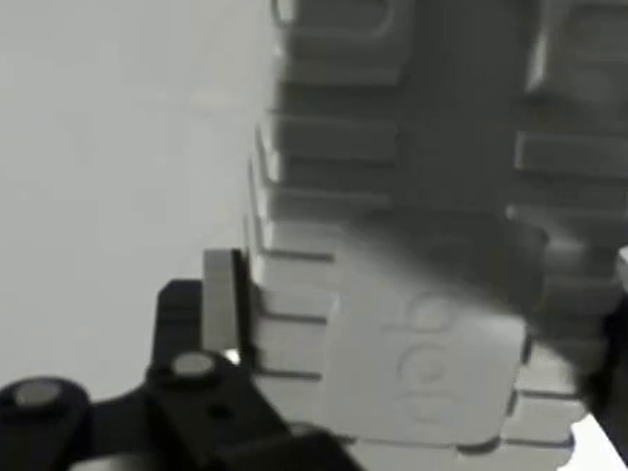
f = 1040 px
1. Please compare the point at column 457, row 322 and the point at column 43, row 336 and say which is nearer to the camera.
the point at column 457, row 322
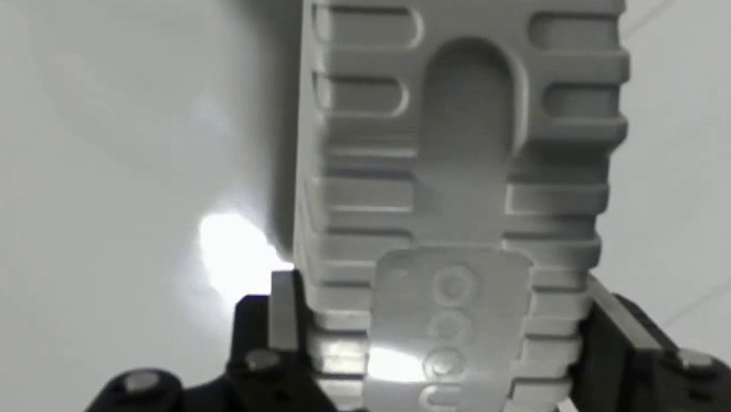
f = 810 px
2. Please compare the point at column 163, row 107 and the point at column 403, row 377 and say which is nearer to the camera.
the point at column 403, row 377
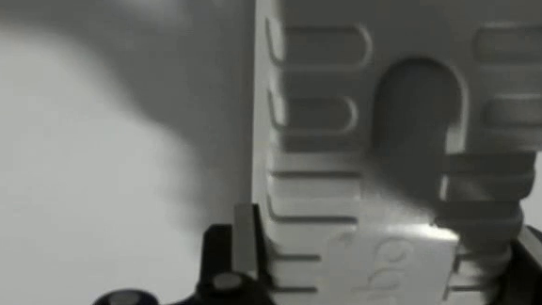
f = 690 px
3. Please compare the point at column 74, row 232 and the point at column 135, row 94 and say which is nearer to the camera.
the point at column 135, row 94
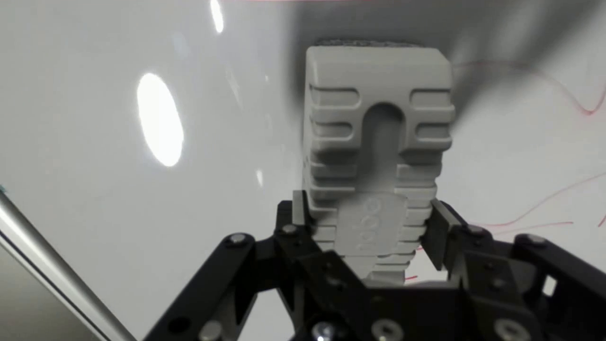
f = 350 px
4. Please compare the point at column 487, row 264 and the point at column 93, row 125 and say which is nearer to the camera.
the point at column 487, row 264
